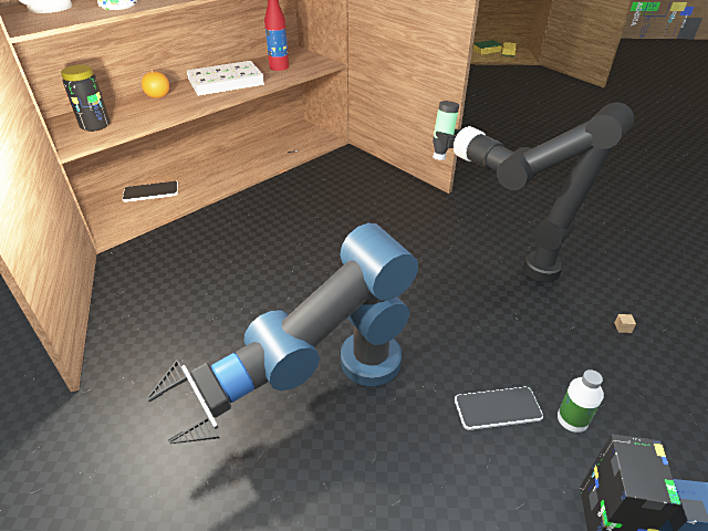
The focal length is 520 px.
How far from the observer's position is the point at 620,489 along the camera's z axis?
0.706 metres

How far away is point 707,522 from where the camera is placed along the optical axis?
28.60 inches

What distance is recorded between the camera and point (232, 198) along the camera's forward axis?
151.9 centimetres

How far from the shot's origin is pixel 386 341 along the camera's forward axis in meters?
0.951

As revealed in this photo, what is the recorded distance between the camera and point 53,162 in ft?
3.665

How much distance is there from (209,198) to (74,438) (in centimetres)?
76.8

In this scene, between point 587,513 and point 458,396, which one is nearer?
point 587,513

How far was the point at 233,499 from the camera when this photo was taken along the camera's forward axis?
0.846 meters

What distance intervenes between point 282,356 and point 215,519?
0.915ft

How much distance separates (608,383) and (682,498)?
0.949 ft

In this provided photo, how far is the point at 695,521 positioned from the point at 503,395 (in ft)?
1.127

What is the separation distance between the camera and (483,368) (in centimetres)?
104.7

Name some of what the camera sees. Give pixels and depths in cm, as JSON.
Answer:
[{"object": "bottle", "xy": [581, 402], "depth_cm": 88.7}, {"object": "box", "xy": [628, 487], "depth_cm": 69.4}, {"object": "phone", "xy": [498, 408], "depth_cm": 96.6}]

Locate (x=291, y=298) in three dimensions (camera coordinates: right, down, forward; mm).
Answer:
(-145, 76, 1202)

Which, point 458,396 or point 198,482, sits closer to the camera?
point 198,482

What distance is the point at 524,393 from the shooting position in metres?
0.992

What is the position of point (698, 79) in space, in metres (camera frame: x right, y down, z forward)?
(1.476, -0.798, 2.218)

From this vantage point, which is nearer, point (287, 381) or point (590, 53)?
point (287, 381)
